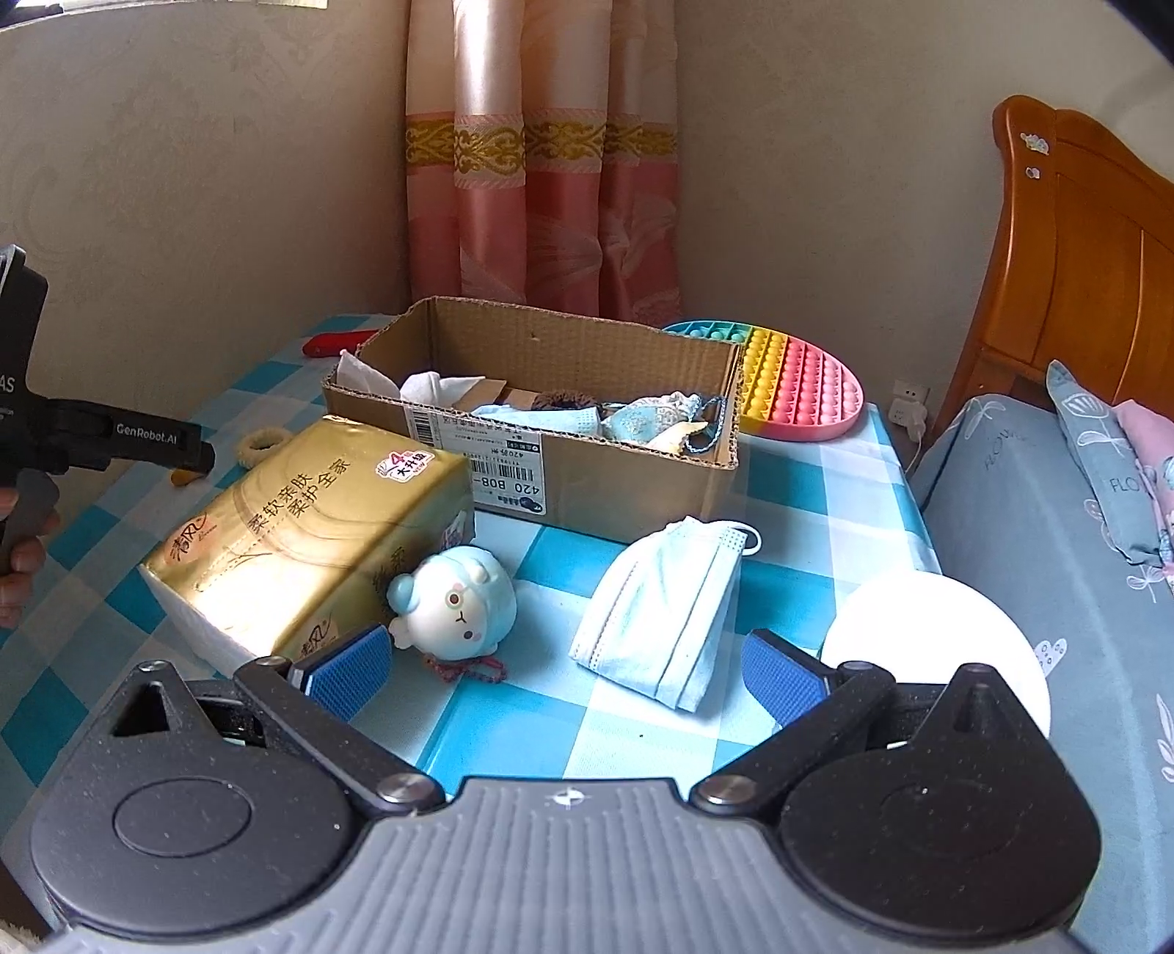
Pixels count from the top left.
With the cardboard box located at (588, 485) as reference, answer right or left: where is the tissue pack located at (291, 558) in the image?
left
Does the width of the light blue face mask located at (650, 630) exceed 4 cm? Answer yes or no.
yes
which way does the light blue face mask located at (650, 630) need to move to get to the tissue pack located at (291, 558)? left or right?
left
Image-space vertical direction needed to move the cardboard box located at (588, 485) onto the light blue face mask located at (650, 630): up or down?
down
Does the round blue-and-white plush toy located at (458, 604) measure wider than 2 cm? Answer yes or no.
yes
